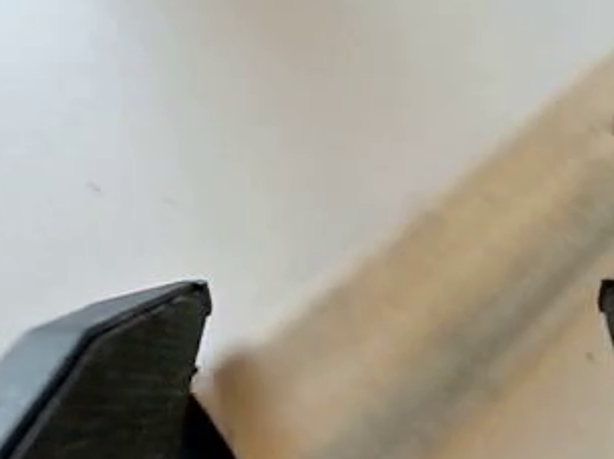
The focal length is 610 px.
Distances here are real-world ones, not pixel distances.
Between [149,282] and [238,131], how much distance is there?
3.4 centimetres

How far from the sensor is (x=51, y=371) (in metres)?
0.070

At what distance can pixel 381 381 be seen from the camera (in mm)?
93

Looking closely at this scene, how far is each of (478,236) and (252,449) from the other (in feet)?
0.160

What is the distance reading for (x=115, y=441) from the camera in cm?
7.6

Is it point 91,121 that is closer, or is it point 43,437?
point 43,437

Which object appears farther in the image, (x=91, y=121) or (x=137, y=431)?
(x=91, y=121)

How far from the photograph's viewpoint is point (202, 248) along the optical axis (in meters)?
0.119

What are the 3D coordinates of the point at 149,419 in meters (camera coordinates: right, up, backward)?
(-0.020, -0.025, -0.084)

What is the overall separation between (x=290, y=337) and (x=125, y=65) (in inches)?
2.72

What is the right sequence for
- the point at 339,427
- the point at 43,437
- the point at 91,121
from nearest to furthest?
the point at 43,437, the point at 339,427, the point at 91,121

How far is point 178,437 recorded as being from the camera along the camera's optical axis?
0.091m

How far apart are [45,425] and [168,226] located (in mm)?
59

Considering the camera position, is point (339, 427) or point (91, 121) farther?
point (91, 121)

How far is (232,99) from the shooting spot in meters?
0.130

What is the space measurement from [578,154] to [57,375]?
0.088 metres

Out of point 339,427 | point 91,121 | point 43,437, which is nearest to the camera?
point 43,437

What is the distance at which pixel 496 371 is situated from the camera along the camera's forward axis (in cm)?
9.4

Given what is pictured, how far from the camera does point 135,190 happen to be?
4.83 inches

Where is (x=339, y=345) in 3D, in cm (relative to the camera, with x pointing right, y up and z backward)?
(0.5, -1.8, -9.4)

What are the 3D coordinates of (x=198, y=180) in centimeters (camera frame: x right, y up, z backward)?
(-2.0, 0.9, -12.3)

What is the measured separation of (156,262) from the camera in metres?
0.118
